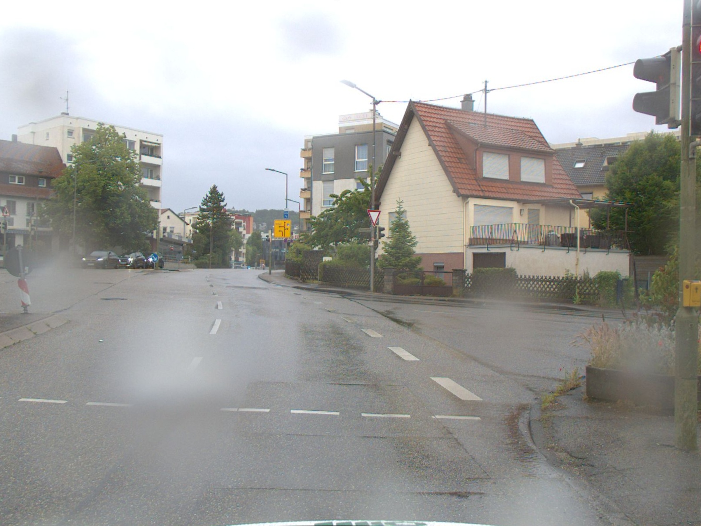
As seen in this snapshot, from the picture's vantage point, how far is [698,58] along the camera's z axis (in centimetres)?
548

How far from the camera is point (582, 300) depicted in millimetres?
25819

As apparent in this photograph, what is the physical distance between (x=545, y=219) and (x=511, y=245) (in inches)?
231

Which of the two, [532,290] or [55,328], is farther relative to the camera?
[532,290]

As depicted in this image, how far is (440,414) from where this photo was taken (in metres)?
7.20

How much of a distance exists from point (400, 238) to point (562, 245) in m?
7.16

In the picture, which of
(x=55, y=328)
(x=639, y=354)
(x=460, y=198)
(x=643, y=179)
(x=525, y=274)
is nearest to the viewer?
(x=639, y=354)

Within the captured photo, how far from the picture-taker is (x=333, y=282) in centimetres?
3507

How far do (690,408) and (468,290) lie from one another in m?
23.4

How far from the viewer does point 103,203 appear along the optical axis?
72945 millimetres

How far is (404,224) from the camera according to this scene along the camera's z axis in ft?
107

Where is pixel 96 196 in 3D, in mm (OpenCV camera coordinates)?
(-25542, -6358, 70417)

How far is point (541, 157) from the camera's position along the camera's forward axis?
36.1 meters

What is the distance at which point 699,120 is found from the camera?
5.41 m

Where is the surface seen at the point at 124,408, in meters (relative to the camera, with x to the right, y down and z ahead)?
(-2.20, 1.35, 6.85)

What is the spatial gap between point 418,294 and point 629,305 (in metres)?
22.1

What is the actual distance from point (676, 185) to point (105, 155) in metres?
53.7

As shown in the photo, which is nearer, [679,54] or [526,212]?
[679,54]

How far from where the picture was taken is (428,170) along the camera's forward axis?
35.3 m

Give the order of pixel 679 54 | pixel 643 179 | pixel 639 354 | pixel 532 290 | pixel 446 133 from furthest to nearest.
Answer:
pixel 643 179 → pixel 446 133 → pixel 532 290 → pixel 639 354 → pixel 679 54

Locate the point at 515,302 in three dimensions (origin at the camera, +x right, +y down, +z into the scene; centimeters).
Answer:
(591, 134, 2562)

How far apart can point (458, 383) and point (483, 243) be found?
81.2 feet

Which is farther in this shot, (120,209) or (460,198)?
(120,209)
